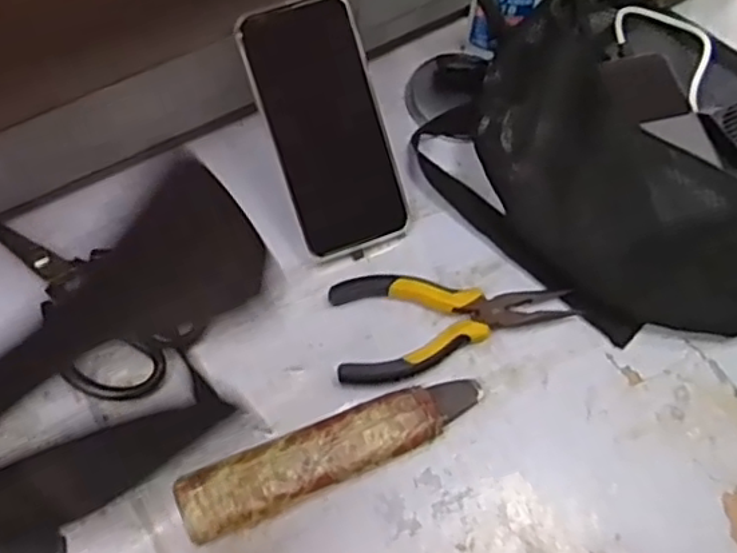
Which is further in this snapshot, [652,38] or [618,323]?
[652,38]

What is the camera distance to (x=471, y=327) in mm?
473

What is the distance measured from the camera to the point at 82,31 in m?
0.475

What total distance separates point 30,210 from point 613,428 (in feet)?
1.330

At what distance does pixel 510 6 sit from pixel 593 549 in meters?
0.366

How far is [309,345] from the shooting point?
0.478 m

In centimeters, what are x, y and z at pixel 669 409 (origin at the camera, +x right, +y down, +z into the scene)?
(18.6, 8.3, 47.4)

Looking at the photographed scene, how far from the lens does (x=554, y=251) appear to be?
49.1 centimetres

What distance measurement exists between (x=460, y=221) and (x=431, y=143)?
7.0cm

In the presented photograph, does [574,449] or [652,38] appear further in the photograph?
[652,38]

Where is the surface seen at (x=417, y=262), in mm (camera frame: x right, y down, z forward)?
(33, -9, 512)

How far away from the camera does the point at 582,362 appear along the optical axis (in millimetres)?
486

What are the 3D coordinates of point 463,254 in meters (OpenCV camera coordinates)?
(0.064, -0.015, 0.514)

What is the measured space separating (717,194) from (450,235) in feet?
0.542

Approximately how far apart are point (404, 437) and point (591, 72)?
0.244 metres

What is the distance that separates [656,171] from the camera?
1.574 ft

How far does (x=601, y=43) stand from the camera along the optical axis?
1.867ft

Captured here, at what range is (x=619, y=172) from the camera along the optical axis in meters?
0.479

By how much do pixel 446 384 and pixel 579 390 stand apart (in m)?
0.086

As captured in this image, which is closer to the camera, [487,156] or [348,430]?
[348,430]

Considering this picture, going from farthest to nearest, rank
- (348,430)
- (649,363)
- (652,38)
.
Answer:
(652,38) → (649,363) → (348,430)

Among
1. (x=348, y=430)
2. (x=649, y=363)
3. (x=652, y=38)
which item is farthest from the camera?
(x=652, y=38)

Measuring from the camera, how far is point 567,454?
1.519 ft
